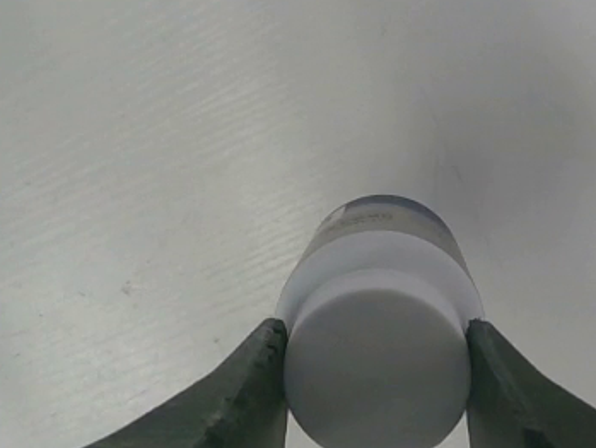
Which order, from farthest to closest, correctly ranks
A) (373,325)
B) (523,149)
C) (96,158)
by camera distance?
(96,158) → (523,149) → (373,325)

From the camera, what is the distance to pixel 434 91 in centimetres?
25.6

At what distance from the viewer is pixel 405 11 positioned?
0.255 meters

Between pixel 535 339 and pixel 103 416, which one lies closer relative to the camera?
pixel 535 339

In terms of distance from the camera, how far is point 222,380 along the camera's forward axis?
10.6 cm

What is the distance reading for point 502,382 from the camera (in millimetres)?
101

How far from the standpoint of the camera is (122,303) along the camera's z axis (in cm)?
27.7

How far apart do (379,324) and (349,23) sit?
0.161 metres

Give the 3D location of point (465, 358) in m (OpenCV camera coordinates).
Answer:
(0.033, 0.027, 0.128)

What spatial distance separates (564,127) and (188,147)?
0.147 meters

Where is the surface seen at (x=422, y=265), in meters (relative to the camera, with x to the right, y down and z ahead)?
(0.027, 0.009, 0.143)

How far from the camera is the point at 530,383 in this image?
9.9cm

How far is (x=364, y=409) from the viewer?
0.133 meters

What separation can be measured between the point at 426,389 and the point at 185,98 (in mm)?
174

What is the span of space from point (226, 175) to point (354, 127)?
2.11 inches

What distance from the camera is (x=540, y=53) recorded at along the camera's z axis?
0.819 feet

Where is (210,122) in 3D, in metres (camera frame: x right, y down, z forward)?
(-0.033, -0.039, 0.267)

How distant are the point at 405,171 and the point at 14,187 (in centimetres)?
15.4

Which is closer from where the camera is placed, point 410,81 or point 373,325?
point 373,325

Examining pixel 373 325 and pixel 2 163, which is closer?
pixel 373 325

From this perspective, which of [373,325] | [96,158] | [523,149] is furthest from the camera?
[96,158]

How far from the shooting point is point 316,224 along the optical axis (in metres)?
0.265
